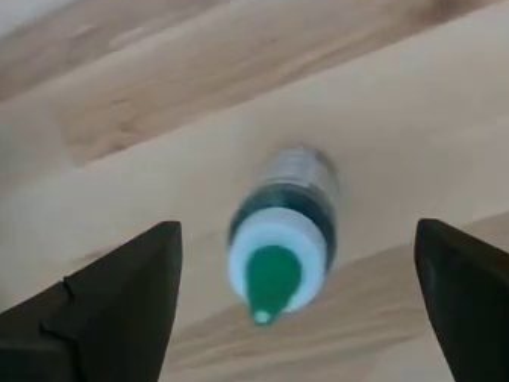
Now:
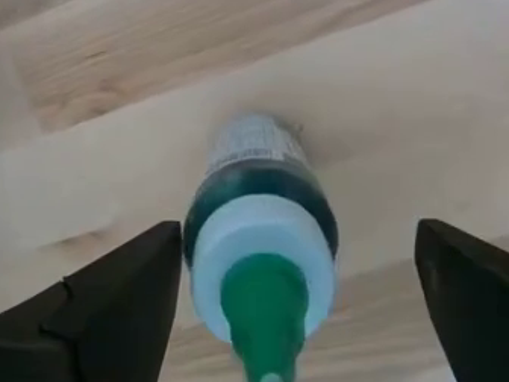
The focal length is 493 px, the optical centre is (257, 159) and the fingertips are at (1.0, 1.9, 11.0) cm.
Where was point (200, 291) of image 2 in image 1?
[233, 274]
